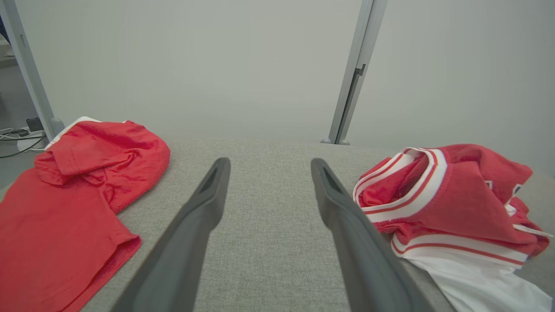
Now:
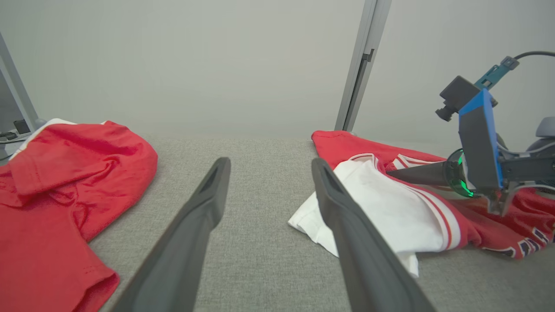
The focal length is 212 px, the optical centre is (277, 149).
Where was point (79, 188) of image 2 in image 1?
[107, 173]
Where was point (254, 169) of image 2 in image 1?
[251, 165]
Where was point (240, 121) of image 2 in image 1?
[241, 126]
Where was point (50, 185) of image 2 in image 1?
[86, 169]
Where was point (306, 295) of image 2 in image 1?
[287, 259]
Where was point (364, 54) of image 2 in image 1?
[356, 69]
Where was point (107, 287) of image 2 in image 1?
[131, 247]
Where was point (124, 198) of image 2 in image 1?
[143, 183]
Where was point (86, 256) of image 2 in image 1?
[115, 223]
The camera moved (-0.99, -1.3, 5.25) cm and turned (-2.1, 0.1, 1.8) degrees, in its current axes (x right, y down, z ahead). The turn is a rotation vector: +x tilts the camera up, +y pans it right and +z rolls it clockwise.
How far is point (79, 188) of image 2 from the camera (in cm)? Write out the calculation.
Match in image 1: (107, 173)
Lens distortion: too large to triangulate
Estimated depth ≈ 21.0 cm
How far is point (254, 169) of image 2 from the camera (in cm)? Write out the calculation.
Match in image 1: (251, 165)
Lens distortion: small
Corrected for the turn = (251, 165) rotated by (2.1, -0.1, -1.8) degrees = (251, 158)
Disparity in y = 158 - 169 = -11 px
Pixels from centre = 158 - 149 = 9 px
Depth = (focal length × move down - pixels from centre × move ahead) / disparity = (212 × (-1.3) - 9 × 5.25) / (-11) = (-275.6 - 47.25) / (-11) = -322.85 / (-11) = 29.4 cm
